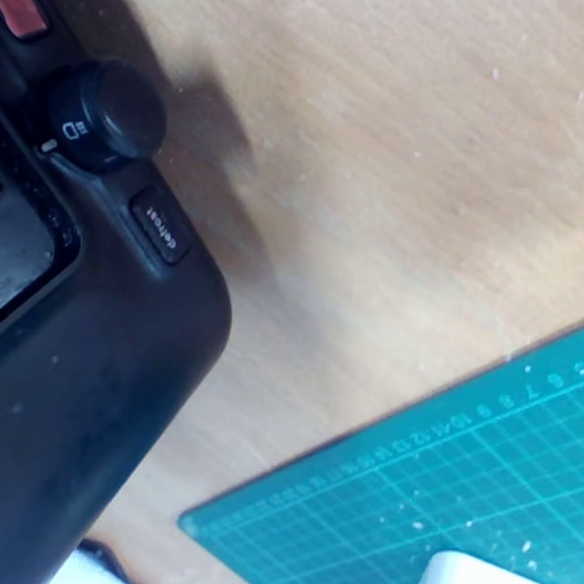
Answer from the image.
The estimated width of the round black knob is 0.039 m.
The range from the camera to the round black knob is 0.235 m.
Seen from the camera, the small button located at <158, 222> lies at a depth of 0.276 m.
